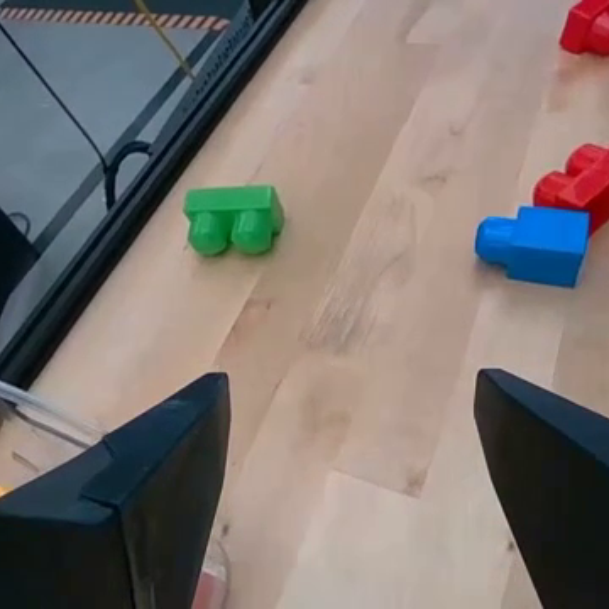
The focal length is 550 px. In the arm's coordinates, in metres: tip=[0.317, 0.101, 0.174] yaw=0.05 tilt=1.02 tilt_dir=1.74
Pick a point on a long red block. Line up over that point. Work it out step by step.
Long red block: pixel (599, 183)
Going straight down, the gripper lands at: (398, 591)
Offset right in the picture ≈ 0.140 m
Offset up in the picture ≈ 0.202 m
Picture right, in the arm's axes = (cos(yaw), sin(yaw)) = (cos(0.05), sin(0.05)) = (0.999, 0.050)
Picture up, in the arm's axes = (-sin(yaw), cos(yaw)) = (-0.050, 0.999)
Move = offset right × picture right + offset up × picture up = 0.140 × (0.999, 0.050) + 0.202 × (-0.050, 0.999) = (0.130, 0.209) m
Target = tip + move = (0.317, 0.101) + (0.130, 0.209) = (0.447, 0.310) m
Distance to move = √(0.130² + 0.209²) = 0.246 m
Lined up already (within 0.02 m)? 0.246 ≥ 0.02, so no
